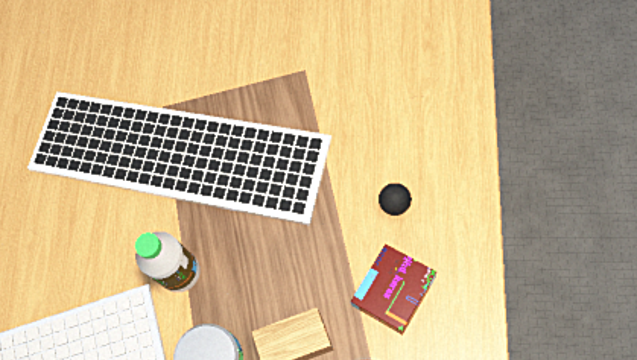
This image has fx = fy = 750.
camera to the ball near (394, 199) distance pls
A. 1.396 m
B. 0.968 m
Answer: B. 0.968 m
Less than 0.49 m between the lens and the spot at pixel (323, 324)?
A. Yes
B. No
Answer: B. No
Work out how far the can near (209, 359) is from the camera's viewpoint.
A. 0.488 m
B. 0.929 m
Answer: B. 0.929 m
